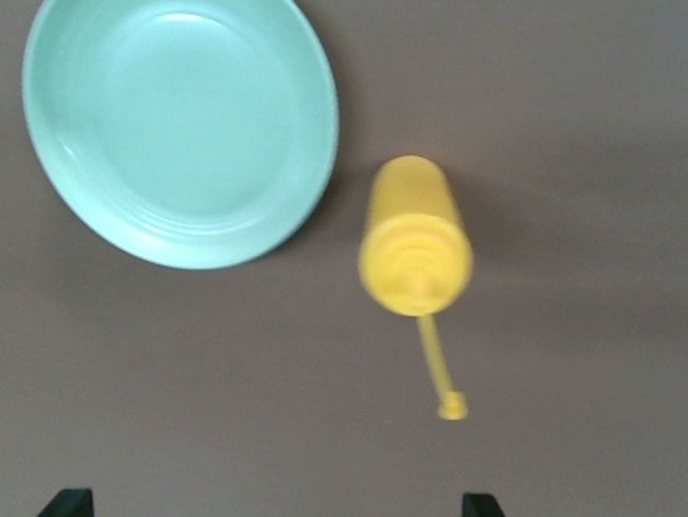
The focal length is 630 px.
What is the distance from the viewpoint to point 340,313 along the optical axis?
44.9cm

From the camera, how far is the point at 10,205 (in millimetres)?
449

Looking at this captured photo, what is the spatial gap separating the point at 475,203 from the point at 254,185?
0.144m

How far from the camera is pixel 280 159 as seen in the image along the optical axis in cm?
40.6

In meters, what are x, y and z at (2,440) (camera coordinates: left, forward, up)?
(0.299, 0.532, -0.159)

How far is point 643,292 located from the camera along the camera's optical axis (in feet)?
1.367

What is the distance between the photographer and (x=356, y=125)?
15.71 inches

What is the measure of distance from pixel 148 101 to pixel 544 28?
0.809 ft

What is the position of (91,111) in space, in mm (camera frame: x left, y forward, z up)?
(165, 407, 96)

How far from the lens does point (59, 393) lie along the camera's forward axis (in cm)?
50.6

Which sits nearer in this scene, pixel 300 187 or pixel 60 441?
pixel 300 187

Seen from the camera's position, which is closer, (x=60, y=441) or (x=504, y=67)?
(x=504, y=67)

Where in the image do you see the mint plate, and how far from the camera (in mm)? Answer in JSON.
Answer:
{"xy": [178, 101], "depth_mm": 402}

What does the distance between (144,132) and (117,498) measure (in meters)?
0.330

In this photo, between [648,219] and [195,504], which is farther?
[195,504]

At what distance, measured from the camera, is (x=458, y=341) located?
44.6cm

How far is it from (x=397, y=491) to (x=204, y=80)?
13.58 inches

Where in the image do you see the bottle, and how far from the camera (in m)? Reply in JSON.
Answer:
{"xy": [415, 234], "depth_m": 0.269}

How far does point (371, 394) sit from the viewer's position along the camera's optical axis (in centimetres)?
47.1
